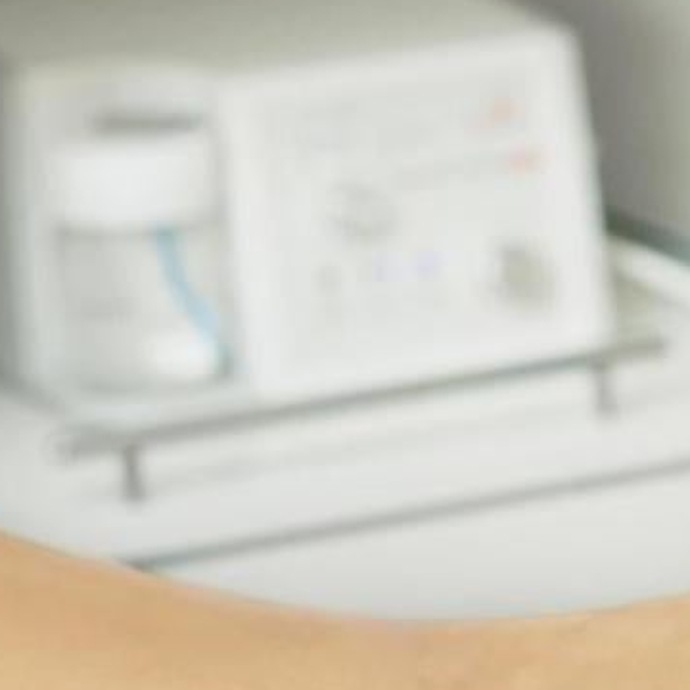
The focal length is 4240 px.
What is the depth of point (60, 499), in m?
1.535
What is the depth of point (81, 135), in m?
1.595
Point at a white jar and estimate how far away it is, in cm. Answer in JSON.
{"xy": [140, 255], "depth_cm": 158.8}
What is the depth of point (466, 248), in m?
1.615
